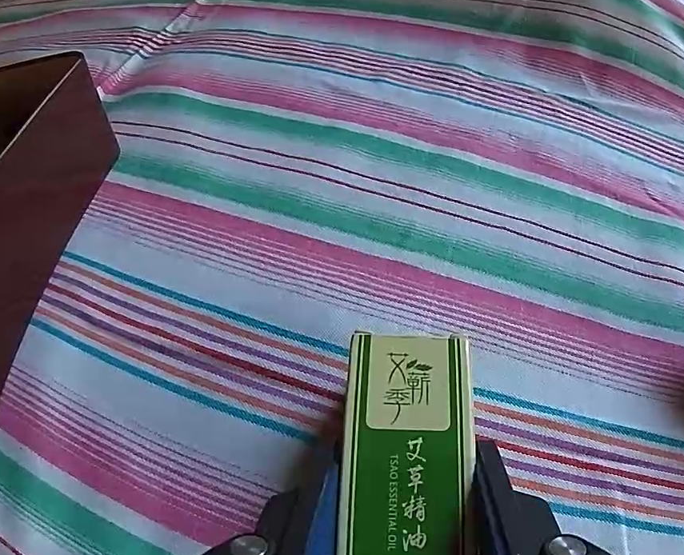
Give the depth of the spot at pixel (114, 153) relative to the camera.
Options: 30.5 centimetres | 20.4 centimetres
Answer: 20.4 centimetres
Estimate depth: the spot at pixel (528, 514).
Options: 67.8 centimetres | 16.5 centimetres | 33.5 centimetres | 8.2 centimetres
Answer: 8.2 centimetres
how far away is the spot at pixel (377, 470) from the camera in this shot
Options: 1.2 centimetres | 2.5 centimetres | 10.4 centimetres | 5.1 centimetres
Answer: 10.4 centimetres
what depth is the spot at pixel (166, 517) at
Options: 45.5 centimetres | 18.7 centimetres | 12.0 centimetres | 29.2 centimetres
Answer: 12.0 centimetres
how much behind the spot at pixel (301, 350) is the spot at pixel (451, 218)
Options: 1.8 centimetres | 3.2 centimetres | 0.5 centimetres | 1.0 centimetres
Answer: 3.2 centimetres
